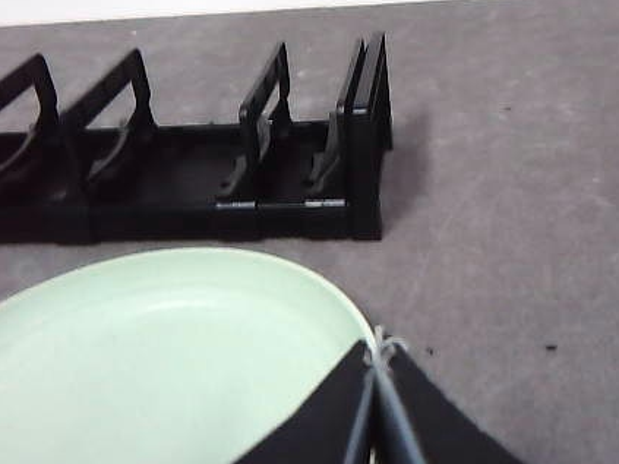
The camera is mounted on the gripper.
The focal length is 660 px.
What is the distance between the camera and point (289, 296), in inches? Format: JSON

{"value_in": 11.5}

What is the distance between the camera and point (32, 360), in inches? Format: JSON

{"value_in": 11.7}

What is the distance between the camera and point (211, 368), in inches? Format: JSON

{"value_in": 11.3}

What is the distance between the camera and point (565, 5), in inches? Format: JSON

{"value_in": 25.7}

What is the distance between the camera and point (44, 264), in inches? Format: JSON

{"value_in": 15.3}

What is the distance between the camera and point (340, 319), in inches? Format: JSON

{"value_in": 10.5}

